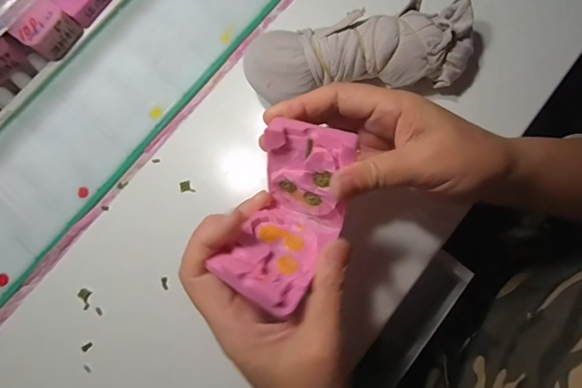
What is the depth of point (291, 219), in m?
0.196
